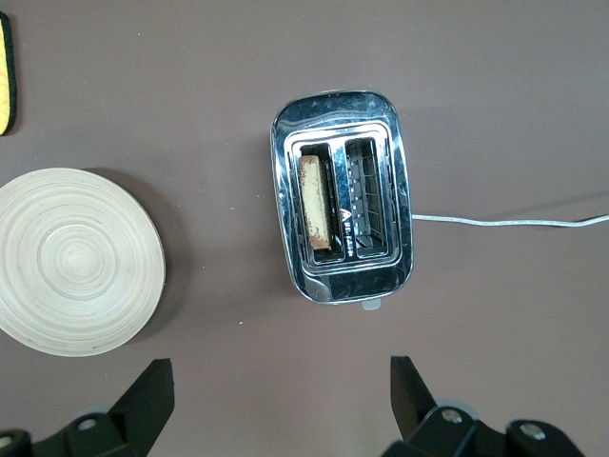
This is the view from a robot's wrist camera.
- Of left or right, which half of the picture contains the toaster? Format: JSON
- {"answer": "right"}
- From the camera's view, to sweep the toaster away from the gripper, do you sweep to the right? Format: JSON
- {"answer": "yes"}
